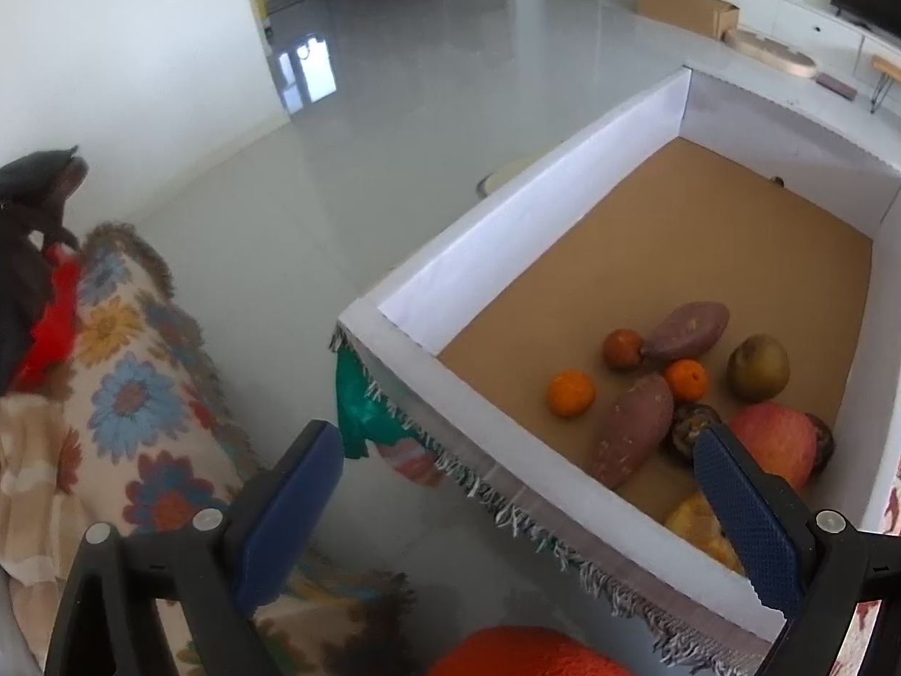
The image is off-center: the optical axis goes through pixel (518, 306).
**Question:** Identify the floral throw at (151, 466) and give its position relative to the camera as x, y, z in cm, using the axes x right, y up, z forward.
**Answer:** (-39.8, -18.1, 33.8)

